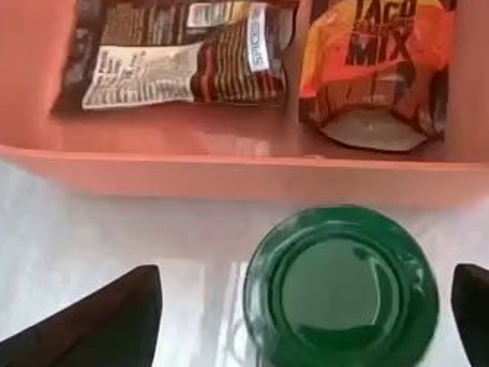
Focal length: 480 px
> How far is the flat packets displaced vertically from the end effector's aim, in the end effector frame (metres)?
up 0.049
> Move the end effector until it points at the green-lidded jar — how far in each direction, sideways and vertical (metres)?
right 0.006 and down 0.000
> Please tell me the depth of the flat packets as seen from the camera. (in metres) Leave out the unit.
0.237
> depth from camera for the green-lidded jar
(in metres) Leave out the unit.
0.104
